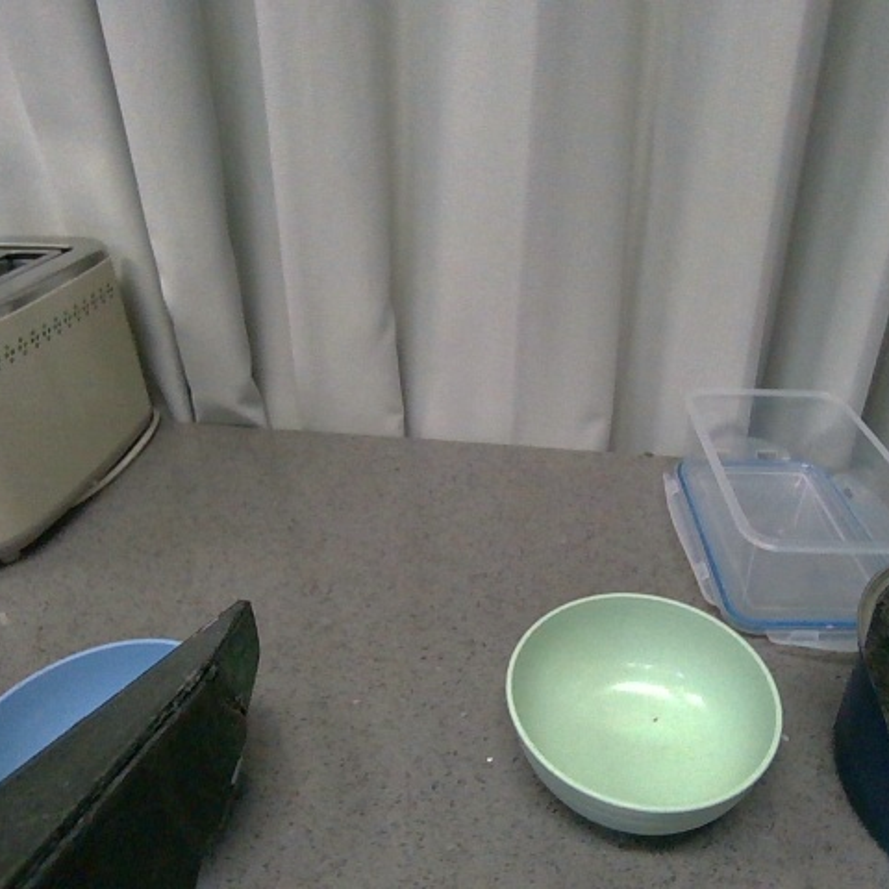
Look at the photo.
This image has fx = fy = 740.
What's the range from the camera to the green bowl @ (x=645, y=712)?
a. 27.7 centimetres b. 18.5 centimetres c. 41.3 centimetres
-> c. 41.3 centimetres
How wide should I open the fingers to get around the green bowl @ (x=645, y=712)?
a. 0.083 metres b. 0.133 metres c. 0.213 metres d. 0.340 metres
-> b. 0.133 metres
